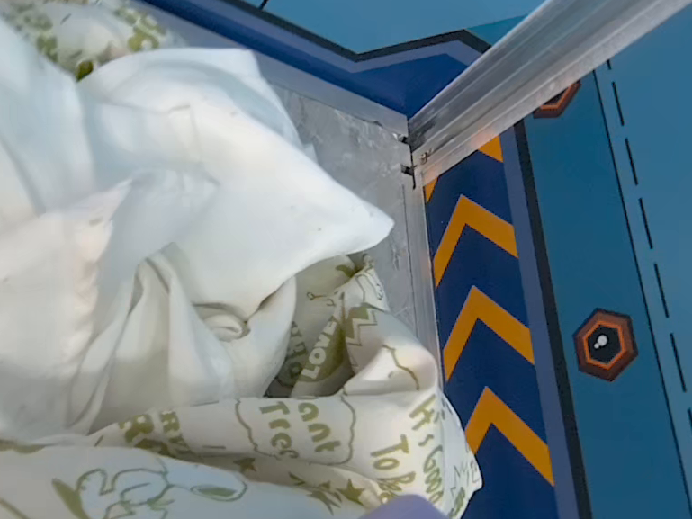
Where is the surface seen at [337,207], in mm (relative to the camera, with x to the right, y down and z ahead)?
(-4, -19, 250)

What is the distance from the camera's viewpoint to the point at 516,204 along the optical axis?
0.507 metres

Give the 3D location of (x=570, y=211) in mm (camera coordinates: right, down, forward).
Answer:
(165, -31, 464)

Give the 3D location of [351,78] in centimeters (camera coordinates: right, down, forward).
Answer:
(0.2, -14.3, 53.5)

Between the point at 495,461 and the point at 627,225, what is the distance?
0.627 feet

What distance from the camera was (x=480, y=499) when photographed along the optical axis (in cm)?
47.6

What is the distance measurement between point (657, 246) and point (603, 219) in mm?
45

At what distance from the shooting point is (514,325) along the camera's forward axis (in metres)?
0.484

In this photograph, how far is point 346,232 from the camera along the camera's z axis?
25.2 cm

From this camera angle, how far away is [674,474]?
0.366m

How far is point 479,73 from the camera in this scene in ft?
1.725

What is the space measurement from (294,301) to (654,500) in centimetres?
27.2

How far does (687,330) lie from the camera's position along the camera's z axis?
37.9 centimetres

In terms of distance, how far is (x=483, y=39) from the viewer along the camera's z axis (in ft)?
1.667

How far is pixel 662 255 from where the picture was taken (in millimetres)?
400
